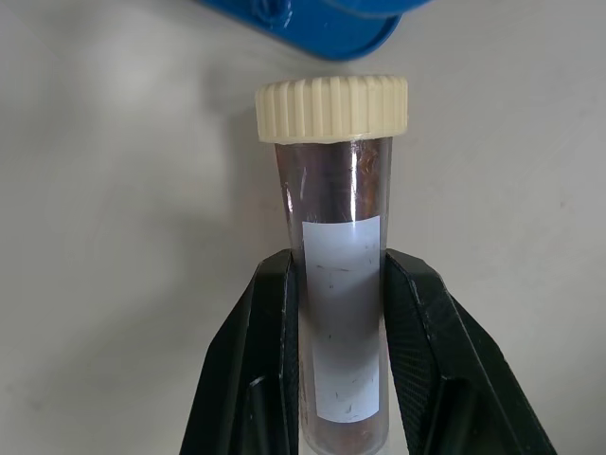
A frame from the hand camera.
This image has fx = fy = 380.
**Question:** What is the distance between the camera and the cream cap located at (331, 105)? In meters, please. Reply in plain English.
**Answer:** Somewhere near 0.072m.

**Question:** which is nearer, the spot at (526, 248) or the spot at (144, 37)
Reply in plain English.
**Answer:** The spot at (144, 37) sits closer.

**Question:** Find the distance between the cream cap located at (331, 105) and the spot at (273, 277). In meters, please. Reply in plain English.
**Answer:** Roughly 0.037m in a straight line.

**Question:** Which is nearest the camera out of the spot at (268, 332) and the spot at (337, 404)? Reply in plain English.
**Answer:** The spot at (268, 332) is closer to the camera.

